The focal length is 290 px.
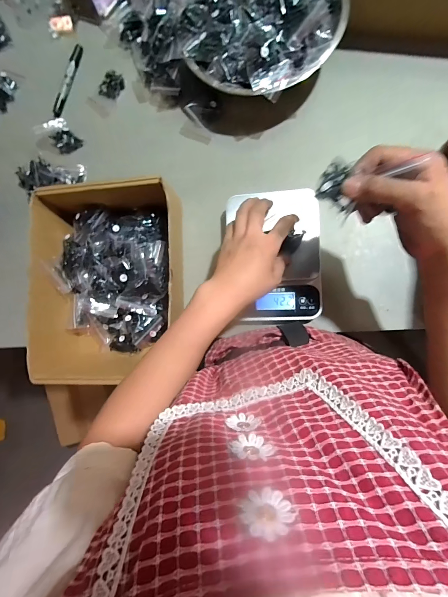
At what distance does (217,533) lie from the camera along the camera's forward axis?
0.150 metres

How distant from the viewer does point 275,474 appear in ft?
0.567

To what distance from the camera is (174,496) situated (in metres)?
0.167

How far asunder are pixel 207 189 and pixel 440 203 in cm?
36.3

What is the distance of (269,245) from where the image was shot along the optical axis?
1.196ft

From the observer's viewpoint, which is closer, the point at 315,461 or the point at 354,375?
the point at 315,461

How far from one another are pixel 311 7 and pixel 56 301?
56.1 cm

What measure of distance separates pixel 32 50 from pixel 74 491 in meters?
0.756

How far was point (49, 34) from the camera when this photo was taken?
558mm

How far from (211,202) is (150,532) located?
47.8cm

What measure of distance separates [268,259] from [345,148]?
0.303m

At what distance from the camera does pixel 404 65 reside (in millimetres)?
433

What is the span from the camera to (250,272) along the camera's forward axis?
0.358 metres

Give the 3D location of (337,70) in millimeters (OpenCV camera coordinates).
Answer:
(179, -358, 455)

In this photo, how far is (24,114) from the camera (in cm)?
56.5

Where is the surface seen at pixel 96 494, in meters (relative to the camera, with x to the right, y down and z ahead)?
(-0.100, 0.153, 0.225)

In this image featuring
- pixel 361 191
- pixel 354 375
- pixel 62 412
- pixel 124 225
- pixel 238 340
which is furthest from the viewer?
pixel 62 412

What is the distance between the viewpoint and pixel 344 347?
0.308 metres

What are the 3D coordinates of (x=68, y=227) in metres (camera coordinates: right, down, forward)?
(-0.259, -0.118, 0.480)

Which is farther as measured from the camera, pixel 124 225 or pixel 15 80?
pixel 15 80

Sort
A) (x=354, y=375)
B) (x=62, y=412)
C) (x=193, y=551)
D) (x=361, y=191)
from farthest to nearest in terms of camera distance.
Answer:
1. (x=62, y=412)
2. (x=361, y=191)
3. (x=354, y=375)
4. (x=193, y=551)

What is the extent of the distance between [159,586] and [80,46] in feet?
2.504

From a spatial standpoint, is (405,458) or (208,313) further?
(208,313)
